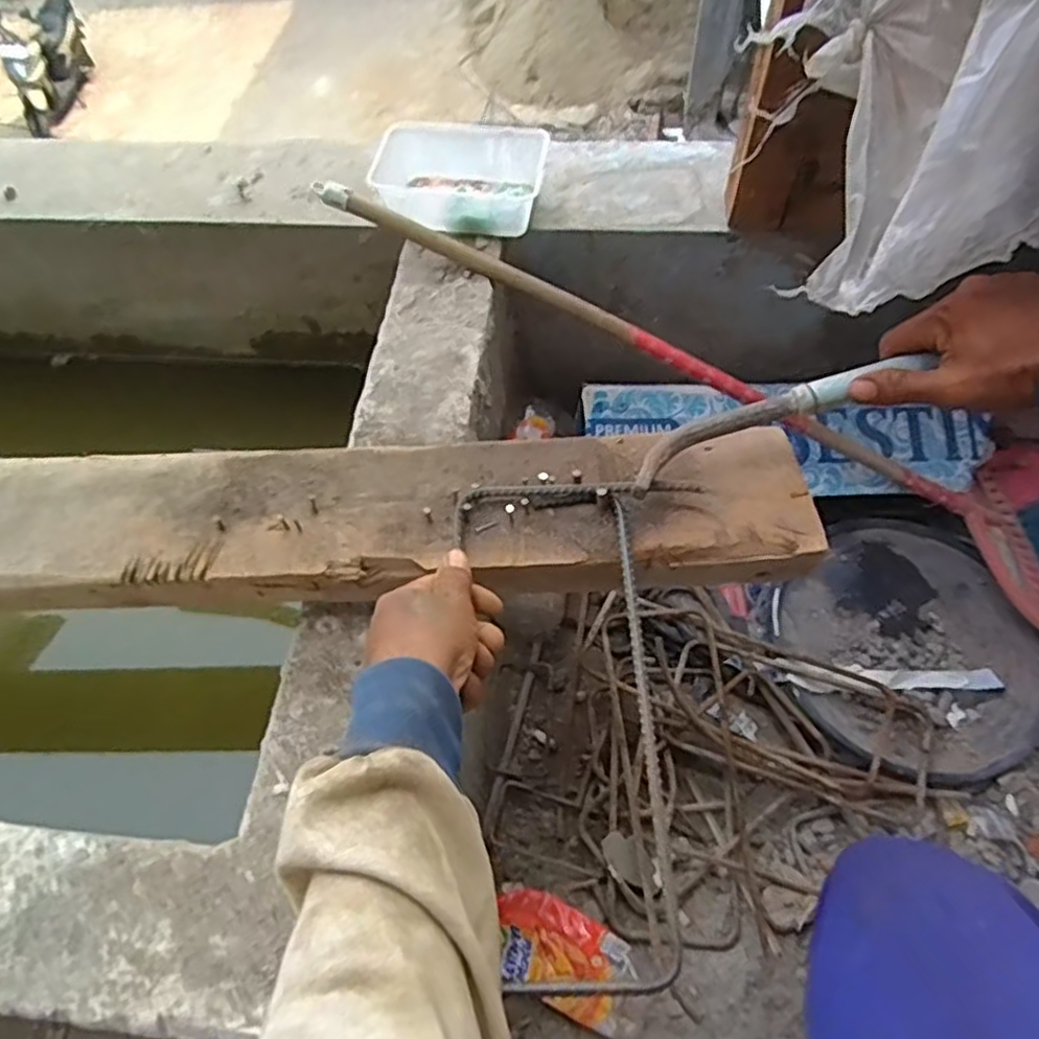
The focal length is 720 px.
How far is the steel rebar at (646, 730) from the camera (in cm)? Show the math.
Opposite edges: (539, 485), (596, 994)
Physical span: about 31.5 cm
Apparent span = sqrt((596 - 539)^2 + (994 - 485)^2) = 512 px
Depth = focal length * physical span / apparent span = 720 * 31.5 / 512 = 44.3 cm
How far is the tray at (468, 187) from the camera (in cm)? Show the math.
Opposite edges: (367, 174), (541, 185)
Physical span: about 17.8 cm
Apparent span = sqrt((541 - 367)^2 + (185 - 174)^2) = 174 px
Depth = focal length * physical span / apparent span = 720 * 17.8 / 174 = 73.7 cm
